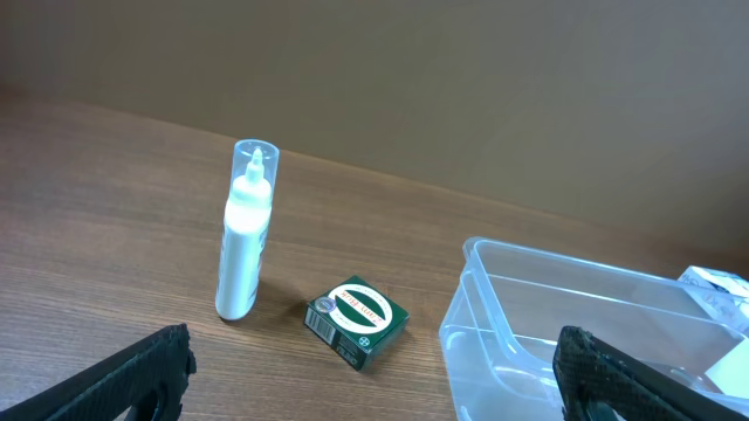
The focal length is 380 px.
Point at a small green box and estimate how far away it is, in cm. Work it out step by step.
Location: (357, 321)
Opposite edges: (326, 292), (386, 345)
Size in pixels = √((386 − 326)² + (345 − 292)²) = 80 px
True size ≈ 6.6 cm
Distance = focal length × true size / size in pixels = 380 × 6.6 / 80 = 31.4 cm
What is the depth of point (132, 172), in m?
0.44
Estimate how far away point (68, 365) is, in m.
0.24
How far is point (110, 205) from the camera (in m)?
0.38
